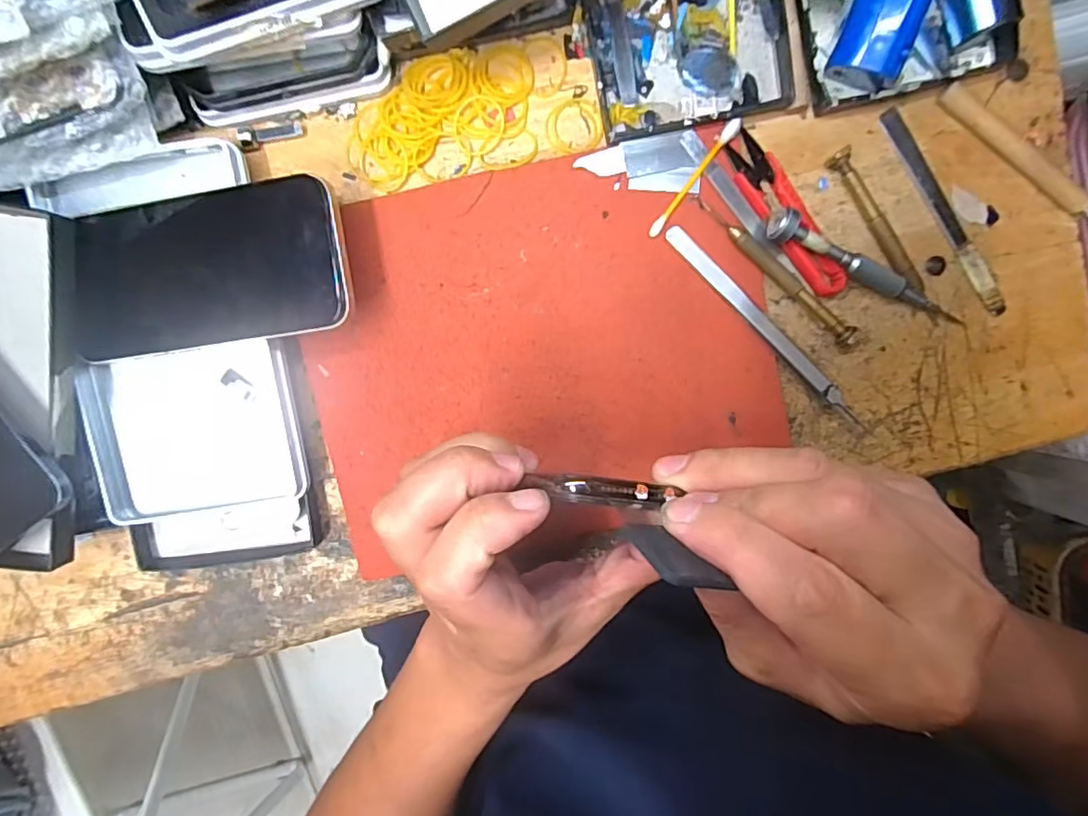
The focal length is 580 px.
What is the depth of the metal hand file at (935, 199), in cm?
32.2
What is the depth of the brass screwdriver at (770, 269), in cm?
31.6
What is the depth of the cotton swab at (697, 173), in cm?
30.9
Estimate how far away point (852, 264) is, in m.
0.305
